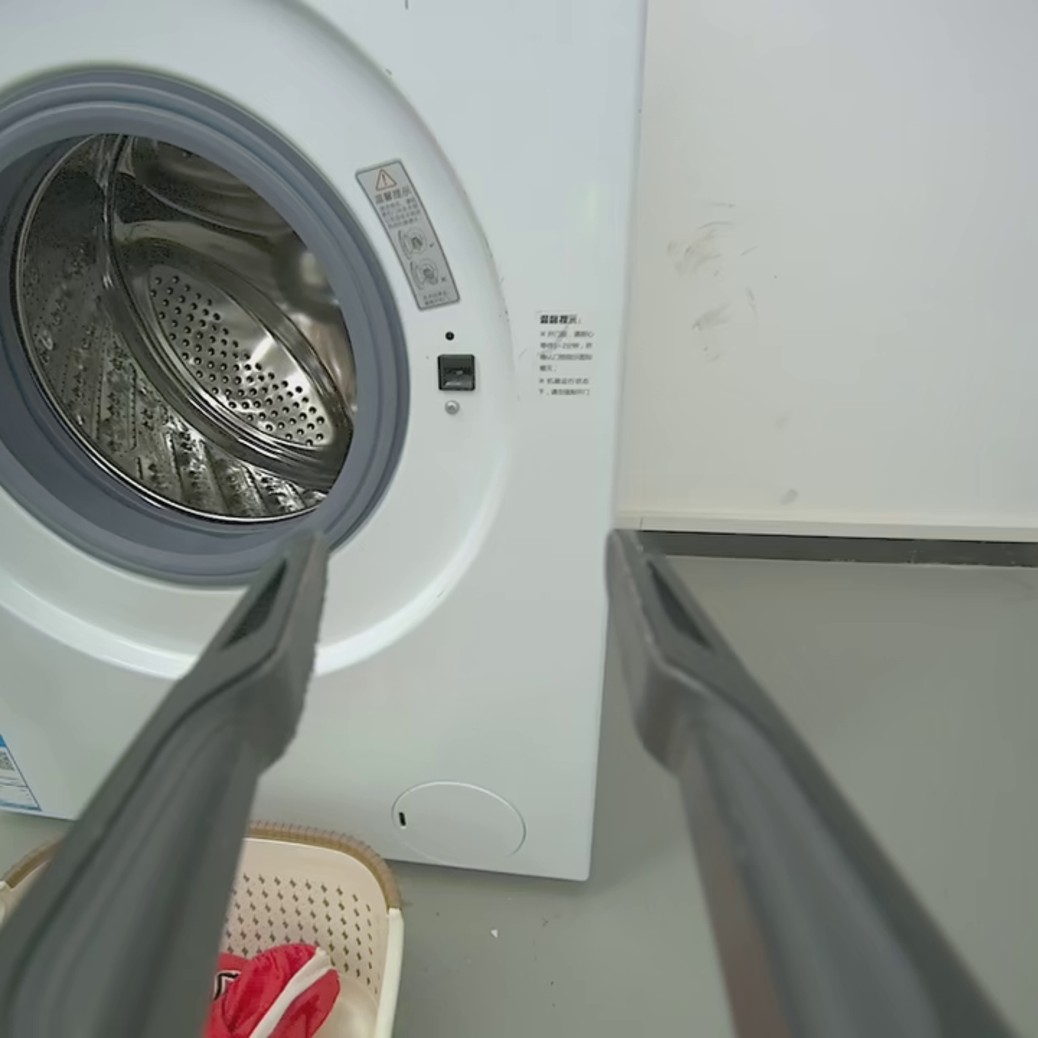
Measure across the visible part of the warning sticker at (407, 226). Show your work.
True size ≈ 8.2 cm
Endpoints: (378, 165), (444, 305)
Apparent size = √((444 − 378)² + (305 − 165)²) = 155 px
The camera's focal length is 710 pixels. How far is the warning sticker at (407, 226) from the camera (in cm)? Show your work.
Depth = focal length × true size / apparent size = 710 × 8.2 / 155 = 37.6 cm
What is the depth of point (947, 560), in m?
1.059
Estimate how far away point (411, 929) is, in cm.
62.4
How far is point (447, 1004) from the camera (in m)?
0.574
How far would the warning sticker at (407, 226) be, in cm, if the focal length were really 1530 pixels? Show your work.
Depth = focal length × true size / apparent size = 1530 × 8.2 / 155 = 80.9 cm
